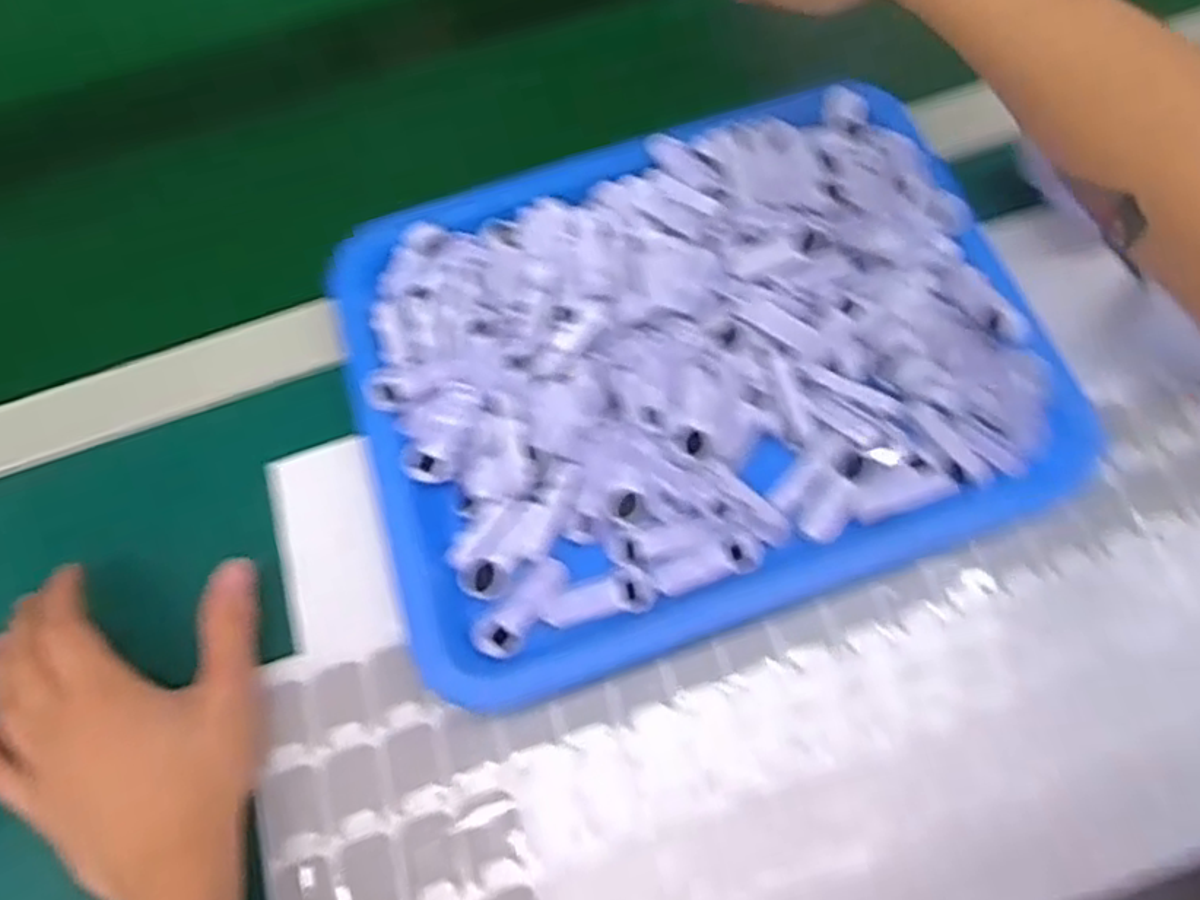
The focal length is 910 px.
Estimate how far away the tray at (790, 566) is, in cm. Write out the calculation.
Endpoints: (398, 610), (1080, 385)
True size ≈ 36.4 cm
Size in the image = √((1080 - 398)² + (610 - 385)²) = 718 px
Distance from the camera = focal length · true size / size in the image = 910 · 36.4 / 718 = 46.1 cm
